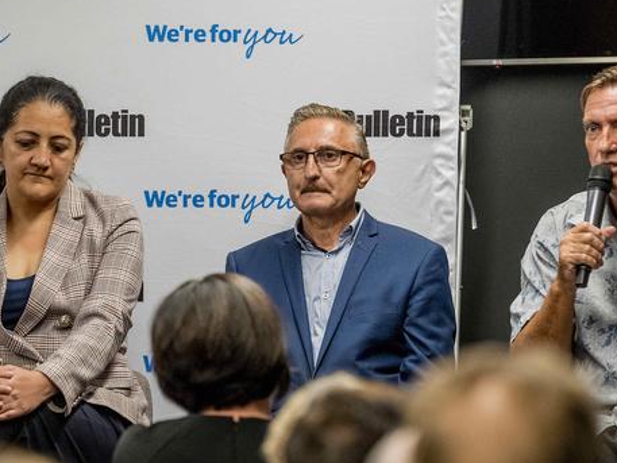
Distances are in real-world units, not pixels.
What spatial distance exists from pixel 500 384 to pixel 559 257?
4797 mm

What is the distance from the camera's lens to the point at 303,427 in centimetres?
327

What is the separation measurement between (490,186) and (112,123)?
1353mm

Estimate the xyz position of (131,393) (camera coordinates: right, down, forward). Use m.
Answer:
(-0.54, 0.50, 8.03)

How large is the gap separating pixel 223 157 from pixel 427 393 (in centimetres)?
657

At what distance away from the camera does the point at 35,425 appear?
7452 mm

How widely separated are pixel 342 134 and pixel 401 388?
1.01 metres

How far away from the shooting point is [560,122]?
9.19 metres

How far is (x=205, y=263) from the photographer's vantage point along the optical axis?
9.05 metres

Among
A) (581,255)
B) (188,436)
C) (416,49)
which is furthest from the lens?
(416,49)

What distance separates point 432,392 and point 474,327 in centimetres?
682

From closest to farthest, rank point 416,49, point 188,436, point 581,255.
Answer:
point 188,436, point 581,255, point 416,49

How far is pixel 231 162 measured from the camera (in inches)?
356

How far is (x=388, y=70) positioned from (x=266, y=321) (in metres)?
4.09

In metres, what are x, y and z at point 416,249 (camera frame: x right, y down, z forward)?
(0.33, 0.05, 7.96)

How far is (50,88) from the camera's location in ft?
26.7

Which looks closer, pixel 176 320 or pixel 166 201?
pixel 176 320

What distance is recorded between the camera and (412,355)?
25.2 ft

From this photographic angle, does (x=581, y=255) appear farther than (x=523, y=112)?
No

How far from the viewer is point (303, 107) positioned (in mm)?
8376

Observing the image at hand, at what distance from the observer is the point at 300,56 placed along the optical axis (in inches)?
354

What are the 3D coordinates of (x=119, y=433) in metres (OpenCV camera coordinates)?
(-0.56, 0.60, 7.78)

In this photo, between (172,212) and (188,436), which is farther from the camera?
(172,212)
